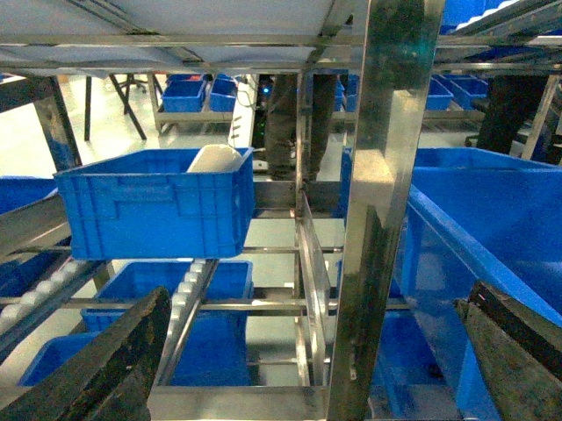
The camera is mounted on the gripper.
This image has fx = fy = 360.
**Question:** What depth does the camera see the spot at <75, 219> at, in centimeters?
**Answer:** 62.7 cm

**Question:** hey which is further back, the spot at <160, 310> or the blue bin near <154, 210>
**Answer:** the blue bin near <154, 210>

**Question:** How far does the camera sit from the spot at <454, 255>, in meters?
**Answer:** 0.346 m

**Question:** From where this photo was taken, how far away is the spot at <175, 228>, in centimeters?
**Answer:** 63.5 cm

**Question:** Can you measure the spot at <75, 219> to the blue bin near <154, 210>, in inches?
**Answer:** 5.7 in

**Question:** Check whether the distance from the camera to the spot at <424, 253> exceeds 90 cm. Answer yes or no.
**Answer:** no

